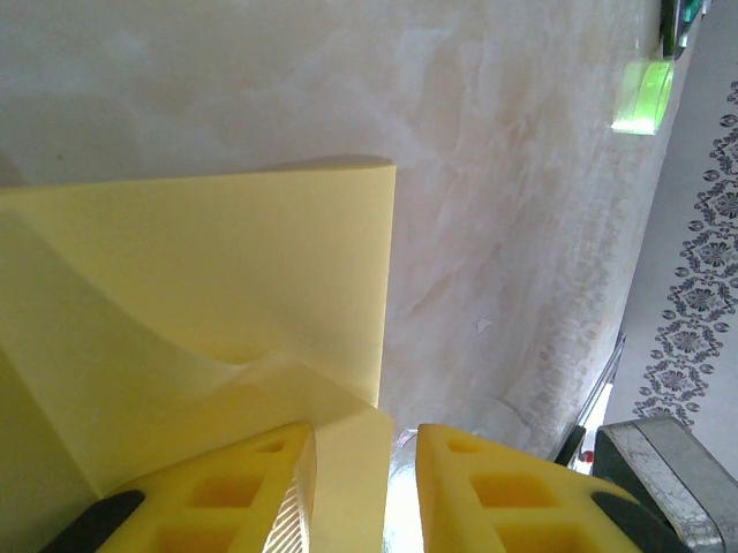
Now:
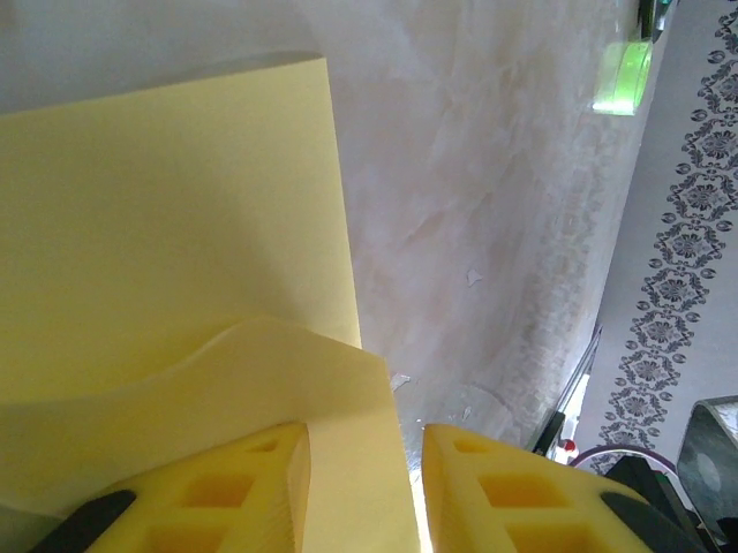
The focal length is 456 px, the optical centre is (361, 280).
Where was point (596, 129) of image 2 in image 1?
[615, 153]
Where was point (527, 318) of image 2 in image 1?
[542, 347]
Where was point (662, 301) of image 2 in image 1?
[689, 310]
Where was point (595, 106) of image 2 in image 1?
[614, 127]
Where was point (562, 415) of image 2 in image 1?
[582, 429]
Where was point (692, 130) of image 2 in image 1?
[721, 136]
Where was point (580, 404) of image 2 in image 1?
[603, 414]
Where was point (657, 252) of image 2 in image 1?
[684, 261]
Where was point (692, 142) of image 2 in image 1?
[721, 148]
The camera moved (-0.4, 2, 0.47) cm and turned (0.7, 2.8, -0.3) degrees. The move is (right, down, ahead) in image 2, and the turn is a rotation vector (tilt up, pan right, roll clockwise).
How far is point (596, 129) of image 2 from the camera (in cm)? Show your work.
Match in image 1: (615, 153)
Lens distortion: small
Without the rotation = (615, 153) rotated by (-0.7, -2.8, 0.3) degrees = (586, 163)
Shift in y = 163 - 129 = 34 px
Pixels from centre = 163 - 280 = -117 px
Depth = (focal length * move down - pixels from centre * move ahead) / shift = (456 * 2 - (-117) * 0.47) / 34 = (912 - (-54.99)) / 34 = 966.99 / 34 = 28.4 cm
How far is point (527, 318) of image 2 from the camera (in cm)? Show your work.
Match in image 1: (542, 347)
Lens distortion: small
Without the rotation = (542, 347) rotated by (-0.7, -2.8, 0.3) degrees = (517, 352)
Shift in y = 352 - 318 = 34 px
Pixels from centre = 352 - 280 = 72 px
Depth = (focal length * move down - pixels from centre * move ahead) / shift = (456 * 2 - 72 * 0.47) / 34 = (912 - 33.84) / 34 = 878.16 / 34 = 25.8 cm
